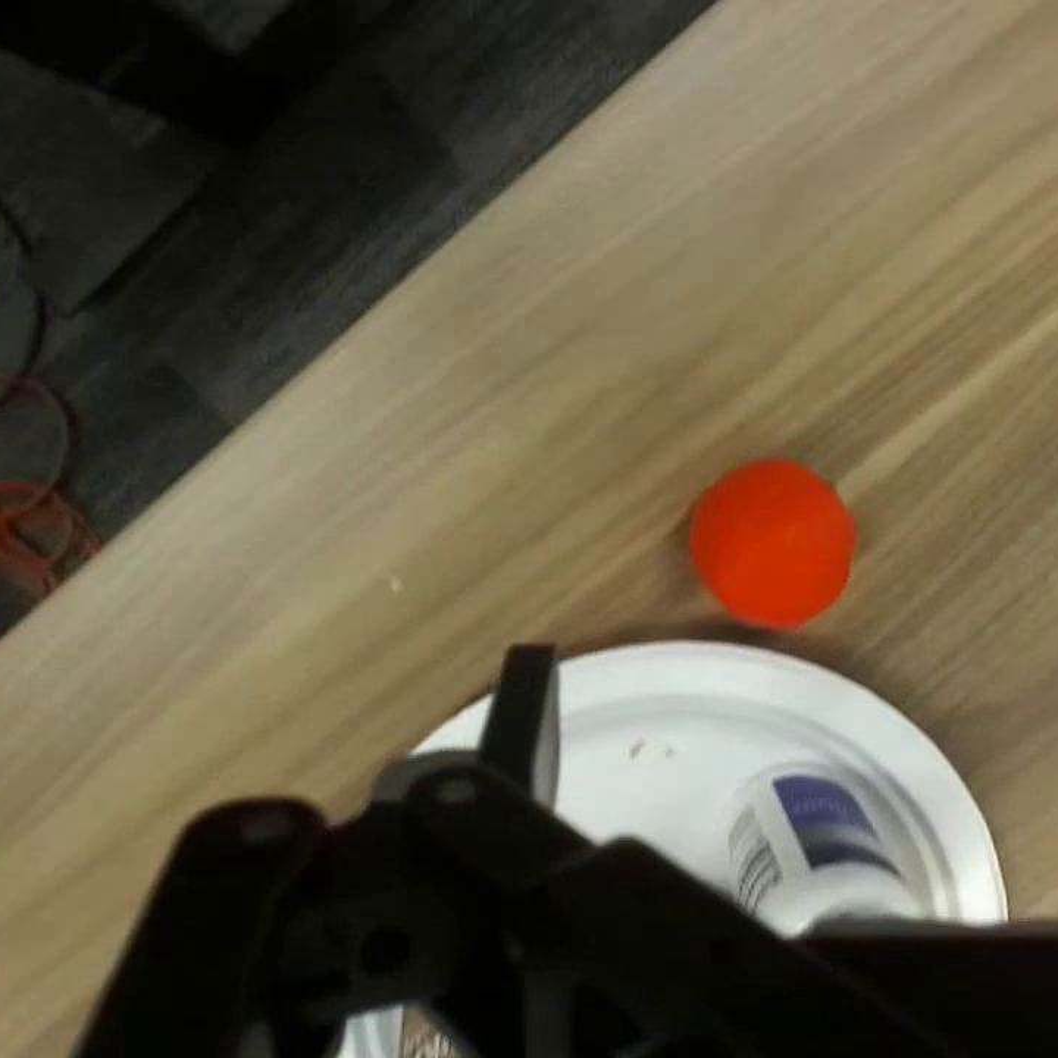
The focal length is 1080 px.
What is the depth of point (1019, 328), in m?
0.313
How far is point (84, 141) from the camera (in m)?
1.244
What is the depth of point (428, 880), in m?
0.109
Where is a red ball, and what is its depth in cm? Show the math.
Position in the image: (776, 531)
Edges: (727, 475), (821, 612)
Apparent size = √((821 - 727)² + (612 - 475)²) = 166 px
True size ≈ 4.4 cm
Depth = focal length × true size / apparent size = 1080 × 4.4 / 166 = 28.6 cm
